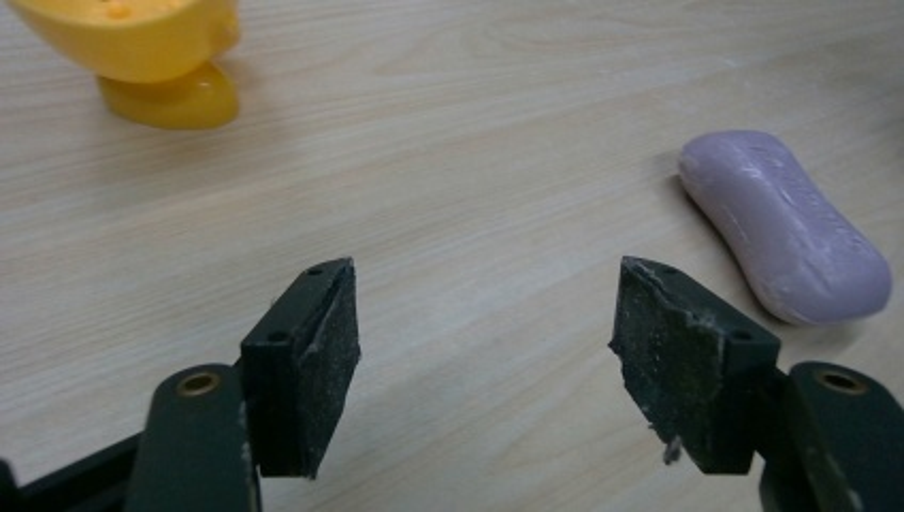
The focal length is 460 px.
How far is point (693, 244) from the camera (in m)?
0.203
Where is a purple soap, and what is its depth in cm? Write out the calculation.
Position in the image: (783, 225)
Endpoints: (698, 139), (856, 318)
Size in the image = sqrt((856 - 698)^2 + (318 - 139)^2) = 239 px
Physical size ≈ 9.5 cm
Distance from the camera = focal length * physical size / size in the image = 460 * 9.5 / 239 = 18.3 cm
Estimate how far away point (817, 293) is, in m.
0.173
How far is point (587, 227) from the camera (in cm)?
19.5
